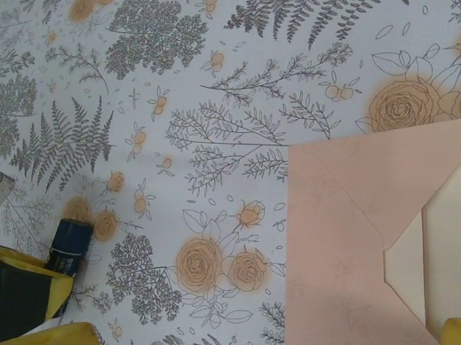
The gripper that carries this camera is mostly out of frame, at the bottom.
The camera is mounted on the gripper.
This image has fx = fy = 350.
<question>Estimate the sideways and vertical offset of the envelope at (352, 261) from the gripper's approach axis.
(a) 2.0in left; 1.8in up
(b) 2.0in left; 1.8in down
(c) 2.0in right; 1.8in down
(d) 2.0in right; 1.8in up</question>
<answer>(c) 2.0in right; 1.8in down</answer>
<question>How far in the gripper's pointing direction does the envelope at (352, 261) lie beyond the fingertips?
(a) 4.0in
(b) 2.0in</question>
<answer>(a) 4.0in</answer>
